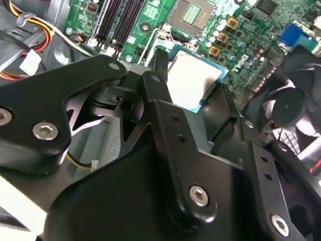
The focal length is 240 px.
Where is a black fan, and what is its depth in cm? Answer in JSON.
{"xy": [299, 112], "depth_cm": 19.7}
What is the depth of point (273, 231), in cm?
6.3
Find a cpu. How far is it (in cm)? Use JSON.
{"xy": [192, 76], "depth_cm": 14.8}
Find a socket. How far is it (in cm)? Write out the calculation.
Pixel: (192, 9)
Edges: (175, 4), (206, 22)
Size in pixels = √((206 − 175)² + (22 − 4)²) = 36 px
Real size ≈ 3.9 cm
Depth = focal length × real size ÷ size in pixels = 240 × 3.9 ÷ 36 = 26.0 cm
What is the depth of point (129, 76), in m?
0.114
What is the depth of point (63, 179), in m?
0.065
